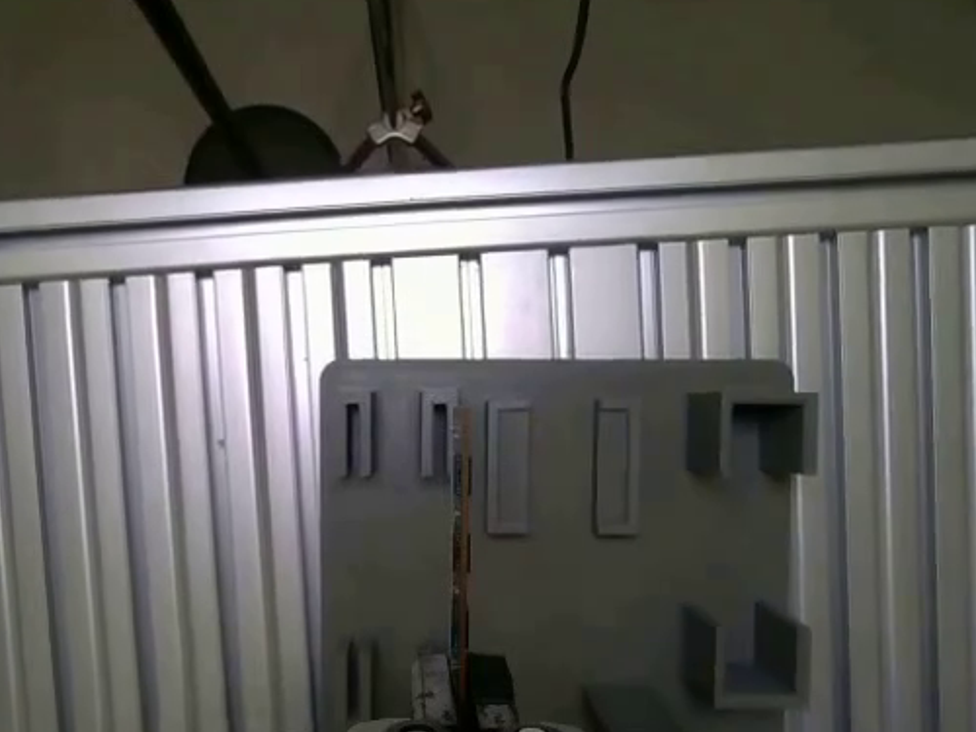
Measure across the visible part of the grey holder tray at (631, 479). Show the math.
Physical size ~ 20.5 cm
Opposite edges: (323, 566), (787, 566)
Apparent size = 787 - 323 = 464 px
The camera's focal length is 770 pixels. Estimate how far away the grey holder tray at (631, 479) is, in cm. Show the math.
Distance from the camera = focal length * physical size / apparent size = 770 * 20.5 / 464 = 34.0 cm
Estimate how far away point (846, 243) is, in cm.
33.7
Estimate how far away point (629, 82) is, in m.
1.136
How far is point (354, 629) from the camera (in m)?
0.343
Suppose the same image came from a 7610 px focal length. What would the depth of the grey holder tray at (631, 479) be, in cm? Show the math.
Distance from the camera = focal length * physical size / apparent size = 7610 * 20.5 / 464 = 336.2 cm
